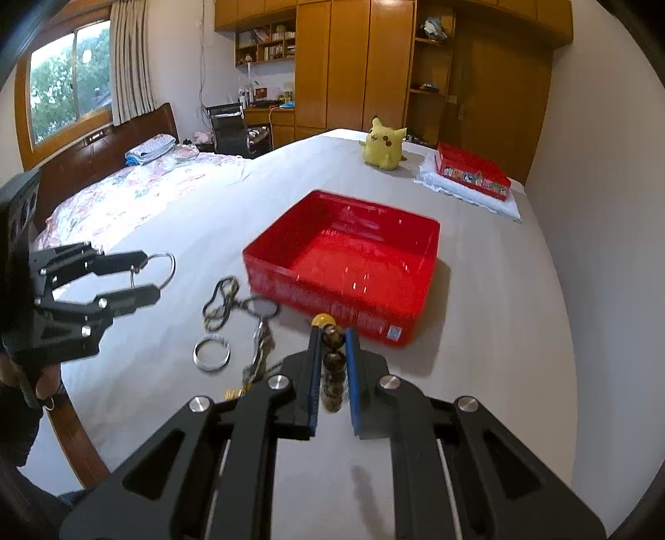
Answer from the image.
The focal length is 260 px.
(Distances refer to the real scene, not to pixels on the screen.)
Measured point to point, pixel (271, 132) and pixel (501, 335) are 2855 mm apart.
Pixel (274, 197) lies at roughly 590 mm from the camera.
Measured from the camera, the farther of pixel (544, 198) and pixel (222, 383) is pixel (544, 198).
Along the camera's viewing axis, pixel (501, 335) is 323 mm out.
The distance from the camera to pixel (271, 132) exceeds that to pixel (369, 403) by 2388 mm.
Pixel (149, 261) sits 409 mm from the camera.
